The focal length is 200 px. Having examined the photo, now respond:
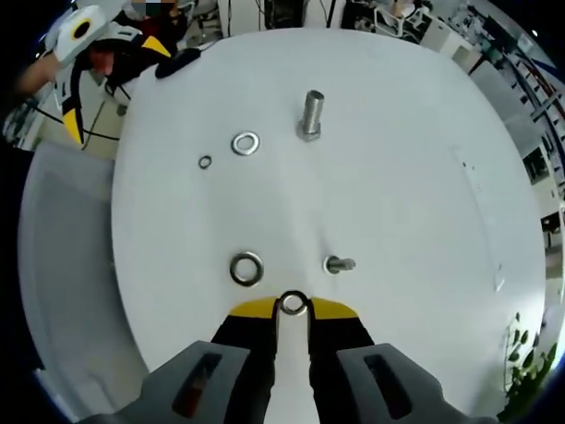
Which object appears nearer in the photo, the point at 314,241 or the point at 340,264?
the point at 340,264

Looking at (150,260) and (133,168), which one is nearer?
(150,260)

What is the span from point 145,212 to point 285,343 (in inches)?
8.93

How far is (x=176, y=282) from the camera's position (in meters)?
0.185

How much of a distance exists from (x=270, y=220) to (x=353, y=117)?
19.0 centimetres

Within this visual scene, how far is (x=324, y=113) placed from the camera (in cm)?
24.8

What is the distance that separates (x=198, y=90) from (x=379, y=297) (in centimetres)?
40.2

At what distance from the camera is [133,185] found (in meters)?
0.217

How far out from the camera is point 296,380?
156mm

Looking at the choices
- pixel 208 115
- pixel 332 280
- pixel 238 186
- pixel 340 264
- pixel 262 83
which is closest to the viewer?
pixel 340 264

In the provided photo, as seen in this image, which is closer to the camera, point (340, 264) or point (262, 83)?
point (340, 264)

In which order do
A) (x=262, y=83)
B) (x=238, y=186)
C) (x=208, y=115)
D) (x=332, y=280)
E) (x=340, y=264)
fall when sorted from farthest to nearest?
(x=262, y=83), (x=208, y=115), (x=238, y=186), (x=332, y=280), (x=340, y=264)

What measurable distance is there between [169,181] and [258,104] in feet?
0.532

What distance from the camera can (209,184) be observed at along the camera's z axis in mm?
216

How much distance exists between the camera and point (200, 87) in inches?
10.51

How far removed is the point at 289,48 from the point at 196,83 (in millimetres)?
205

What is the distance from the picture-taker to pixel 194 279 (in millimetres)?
187

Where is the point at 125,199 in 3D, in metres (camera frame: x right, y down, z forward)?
(-0.222, -0.018, 0.211)

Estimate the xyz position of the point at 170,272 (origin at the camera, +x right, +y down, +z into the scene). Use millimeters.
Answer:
(-127, 67, 188)

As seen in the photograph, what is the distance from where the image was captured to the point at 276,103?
252 millimetres

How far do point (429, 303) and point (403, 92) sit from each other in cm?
37.0

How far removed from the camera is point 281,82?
0.876ft

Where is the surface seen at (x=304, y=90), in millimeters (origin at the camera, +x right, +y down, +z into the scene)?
(33, -188, 262)
